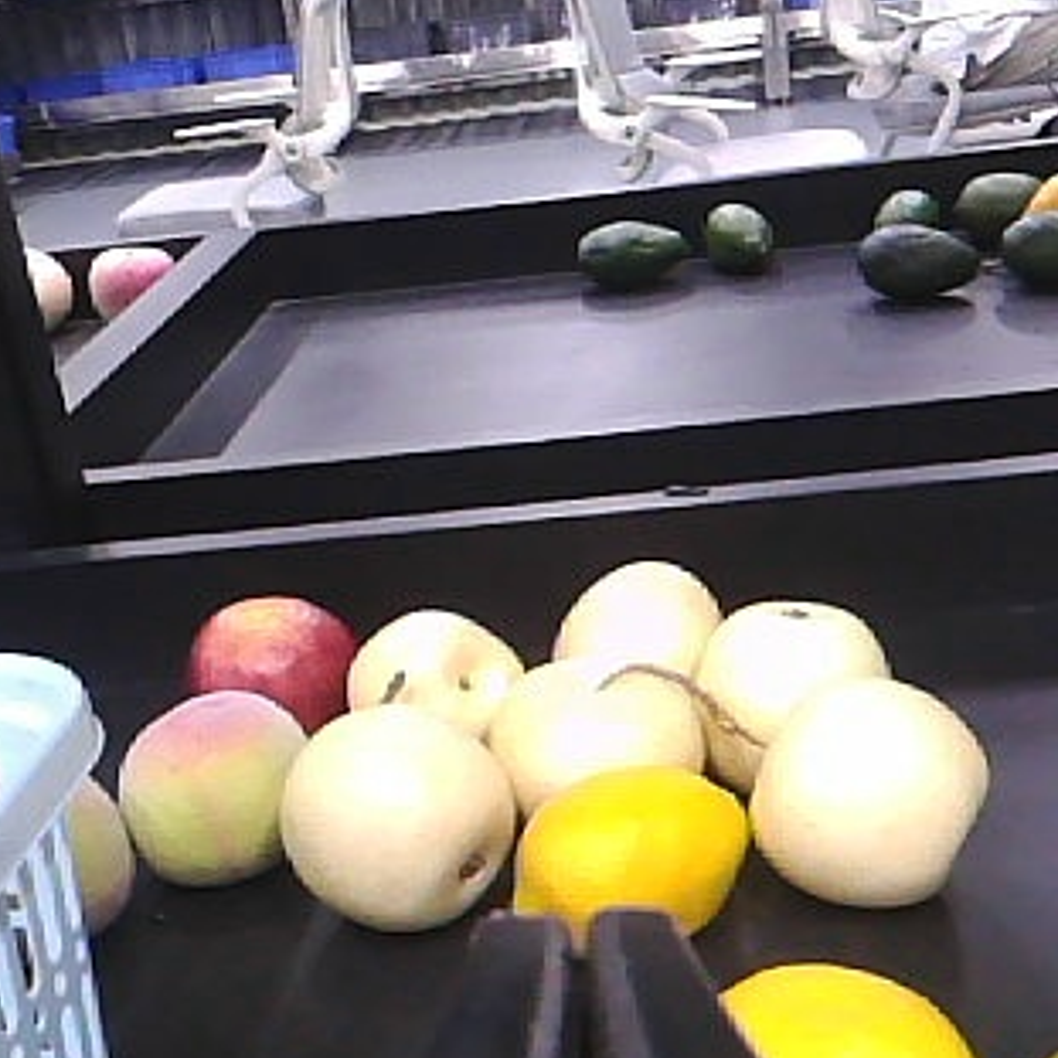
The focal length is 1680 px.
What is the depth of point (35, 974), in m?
0.470
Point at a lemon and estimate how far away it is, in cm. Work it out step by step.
Position in the image: (644, 838)
Opposite edges: (518, 852), (743, 852)
Span in the image = 743 - 518 = 225 px
Real span ~ 7.8 cm
Depth = focal length * real span / span in the image = 1680 * 7.8 / 225 = 58.2 cm
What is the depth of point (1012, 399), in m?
0.882
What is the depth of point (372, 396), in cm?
125.7
